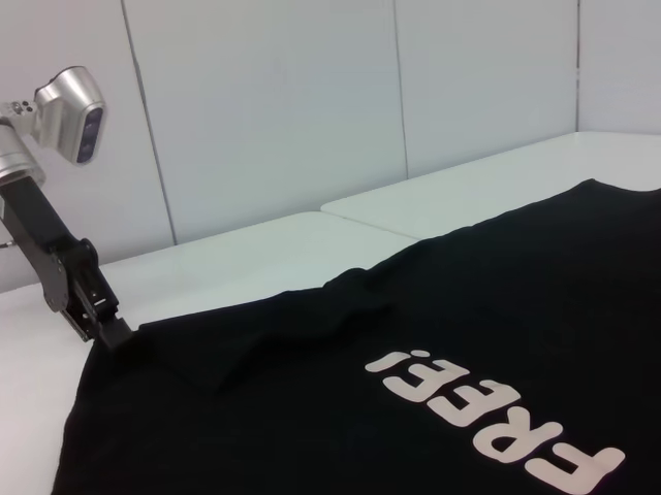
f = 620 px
Of the surface at [464, 29] and the surface at [514, 279], the more distant from the viewpoint is the surface at [464, 29].
Relative to the camera, the surface at [283, 197] is deeper than the surface at [584, 433] by 56.5 centimetres.
Relative to the camera, the surface at [242, 80] sits at a depth of 83.2 centimetres.
